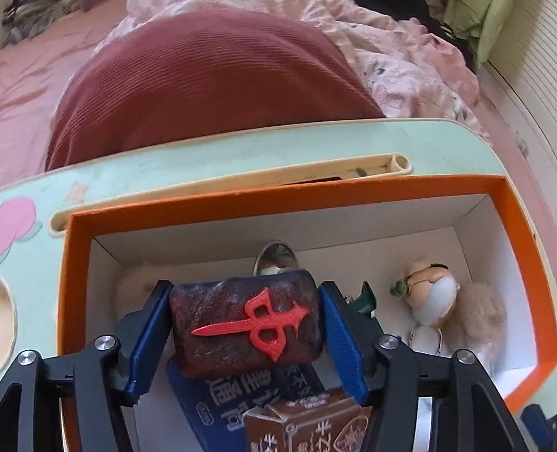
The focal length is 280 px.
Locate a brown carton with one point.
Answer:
(305, 440)

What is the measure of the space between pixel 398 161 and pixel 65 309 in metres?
0.24

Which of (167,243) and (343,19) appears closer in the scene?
(167,243)

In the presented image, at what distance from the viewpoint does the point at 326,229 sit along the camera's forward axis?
0.15m

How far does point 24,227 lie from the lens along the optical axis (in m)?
0.15

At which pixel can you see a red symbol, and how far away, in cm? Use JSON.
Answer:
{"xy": [247, 324], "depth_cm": 10.0}

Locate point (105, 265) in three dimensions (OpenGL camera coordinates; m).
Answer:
(-0.089, -0.022, -0.126)

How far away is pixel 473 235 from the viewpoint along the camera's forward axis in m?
0.17

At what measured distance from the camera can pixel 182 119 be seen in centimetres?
19.6

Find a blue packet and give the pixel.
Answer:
(209,408)

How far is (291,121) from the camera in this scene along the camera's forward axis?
230mm

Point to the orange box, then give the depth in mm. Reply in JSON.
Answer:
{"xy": [291, 187], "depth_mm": 120}

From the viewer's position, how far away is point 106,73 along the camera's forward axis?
0.596 feet

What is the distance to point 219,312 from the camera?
101 mm

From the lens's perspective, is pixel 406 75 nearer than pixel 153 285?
No

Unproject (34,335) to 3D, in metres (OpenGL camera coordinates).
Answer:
(-0.157, -0.077, -0.124)

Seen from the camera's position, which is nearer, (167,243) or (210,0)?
(167,243)

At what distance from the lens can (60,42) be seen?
55.0 cm

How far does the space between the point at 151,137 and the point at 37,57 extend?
33.50 inches

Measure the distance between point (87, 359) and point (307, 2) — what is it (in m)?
0.62

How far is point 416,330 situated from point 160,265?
0.17 m
